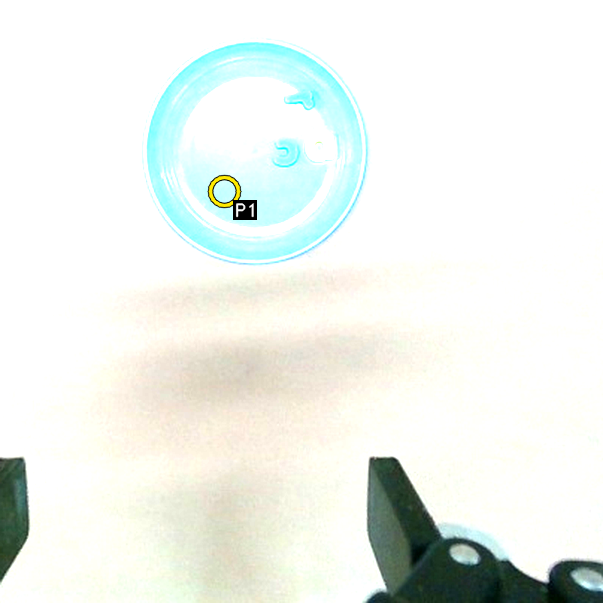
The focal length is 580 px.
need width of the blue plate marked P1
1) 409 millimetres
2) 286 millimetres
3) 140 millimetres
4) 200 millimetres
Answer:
4
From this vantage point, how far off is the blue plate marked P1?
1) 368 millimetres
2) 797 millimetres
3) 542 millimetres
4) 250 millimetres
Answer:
3
